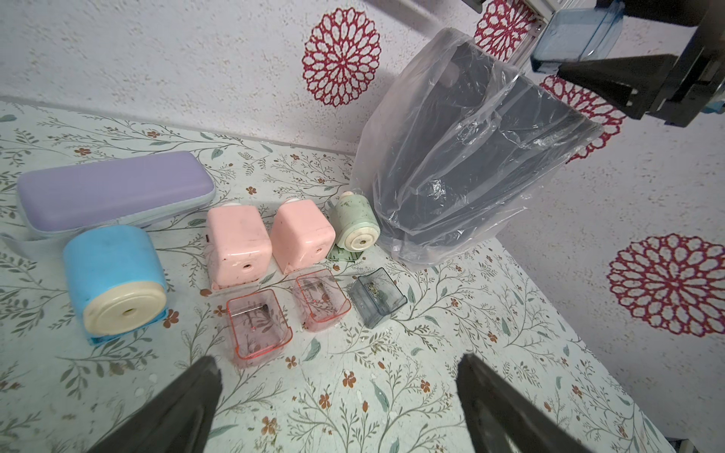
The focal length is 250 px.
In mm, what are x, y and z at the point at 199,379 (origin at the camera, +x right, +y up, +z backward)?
(-44, -44, -77)

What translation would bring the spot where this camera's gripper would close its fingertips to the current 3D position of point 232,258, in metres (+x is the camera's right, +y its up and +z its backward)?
(-0.103, 0.021, -0.137)

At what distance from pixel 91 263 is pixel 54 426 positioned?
112mm

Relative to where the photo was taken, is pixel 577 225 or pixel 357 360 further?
pixel 577 225

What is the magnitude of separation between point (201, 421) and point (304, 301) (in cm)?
23.6

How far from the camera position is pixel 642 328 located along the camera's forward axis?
502mm

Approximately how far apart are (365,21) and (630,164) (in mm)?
587

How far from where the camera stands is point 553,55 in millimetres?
255

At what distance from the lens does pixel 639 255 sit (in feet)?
1.653

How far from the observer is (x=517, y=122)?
26.7 centimetres

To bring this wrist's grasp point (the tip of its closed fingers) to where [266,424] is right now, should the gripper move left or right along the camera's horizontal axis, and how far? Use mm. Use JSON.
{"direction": "left", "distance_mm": 70}

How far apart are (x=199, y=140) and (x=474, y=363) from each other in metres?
0.478

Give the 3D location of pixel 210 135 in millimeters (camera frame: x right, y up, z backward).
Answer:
(-235, 145, -444)

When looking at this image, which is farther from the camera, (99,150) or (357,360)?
(99,150)

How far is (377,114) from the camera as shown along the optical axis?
383 mm

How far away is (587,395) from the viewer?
1.356ft

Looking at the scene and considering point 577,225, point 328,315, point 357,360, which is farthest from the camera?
point 577,225

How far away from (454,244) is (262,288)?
0.269 meters

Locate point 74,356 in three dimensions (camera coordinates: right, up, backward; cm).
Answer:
(-21.9, -10.0, -20.4)

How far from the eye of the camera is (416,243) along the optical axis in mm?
386

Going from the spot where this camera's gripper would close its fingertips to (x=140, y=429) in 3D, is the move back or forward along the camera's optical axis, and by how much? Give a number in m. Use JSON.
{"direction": "back", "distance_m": 0.036}

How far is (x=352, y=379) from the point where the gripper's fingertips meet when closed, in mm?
215

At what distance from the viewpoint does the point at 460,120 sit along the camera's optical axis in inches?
11.42

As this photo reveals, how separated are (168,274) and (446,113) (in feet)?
1.185

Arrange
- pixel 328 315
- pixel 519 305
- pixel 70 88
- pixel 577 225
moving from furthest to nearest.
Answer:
1. pixel 577 225
2. pixel 519 305
3. pixel 70 88
4. pixel 328 315

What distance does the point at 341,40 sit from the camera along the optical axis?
46.9 centimetres

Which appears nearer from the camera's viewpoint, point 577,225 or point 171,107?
point 171,107
